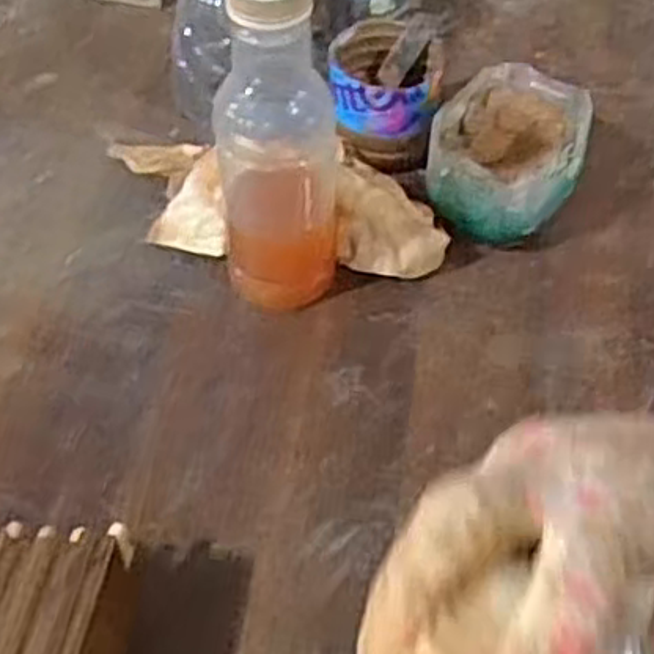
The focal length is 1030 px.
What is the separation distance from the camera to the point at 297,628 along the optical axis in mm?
486

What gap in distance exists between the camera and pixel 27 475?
1.726ft

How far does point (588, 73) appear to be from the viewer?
0.732 meters

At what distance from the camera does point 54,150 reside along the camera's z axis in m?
0.669

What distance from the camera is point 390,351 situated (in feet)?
1.911

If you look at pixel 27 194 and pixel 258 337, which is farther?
pixel 27 194

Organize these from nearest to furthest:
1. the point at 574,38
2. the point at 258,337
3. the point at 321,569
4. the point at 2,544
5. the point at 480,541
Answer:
the point at 480,541
the point at 2,544
the point at 321,569
the point at 258,337
the point at 574,38

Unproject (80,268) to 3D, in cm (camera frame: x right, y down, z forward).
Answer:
(-14.7, -3.6, 62.0)

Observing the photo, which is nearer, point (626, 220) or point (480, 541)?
point (480, 541)

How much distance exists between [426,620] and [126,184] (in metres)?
0.448

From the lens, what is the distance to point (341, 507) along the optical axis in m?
0.524

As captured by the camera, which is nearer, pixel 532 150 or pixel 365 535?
pixel 365 535

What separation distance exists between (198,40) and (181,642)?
0.370 m

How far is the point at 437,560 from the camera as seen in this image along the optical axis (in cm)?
27.5

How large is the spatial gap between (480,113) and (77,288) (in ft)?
0.867

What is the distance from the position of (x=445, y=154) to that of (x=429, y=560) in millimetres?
353

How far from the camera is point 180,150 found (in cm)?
66.5

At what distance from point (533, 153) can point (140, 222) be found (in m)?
0.245

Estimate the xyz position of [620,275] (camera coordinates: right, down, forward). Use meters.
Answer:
(0.175, -0.030, 0.610)

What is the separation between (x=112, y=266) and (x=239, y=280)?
86 mm

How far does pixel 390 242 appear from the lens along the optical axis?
600mm

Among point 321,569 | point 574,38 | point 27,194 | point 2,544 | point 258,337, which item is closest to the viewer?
point 2,544

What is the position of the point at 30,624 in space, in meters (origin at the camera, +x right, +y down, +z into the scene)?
(-0.117, 0.116, 0.424)
